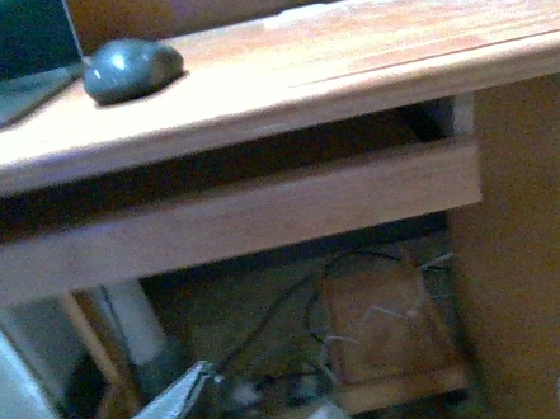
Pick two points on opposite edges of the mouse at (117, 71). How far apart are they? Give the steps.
Physical size ≈ 8.2 cm
Opposite edges: (83, 82), (180, 53)
Size in the image = √((180 - 83)² + (82 - 53)²) = 101 px
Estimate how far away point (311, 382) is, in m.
1.192
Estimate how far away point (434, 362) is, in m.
1.059
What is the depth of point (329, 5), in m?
0.683
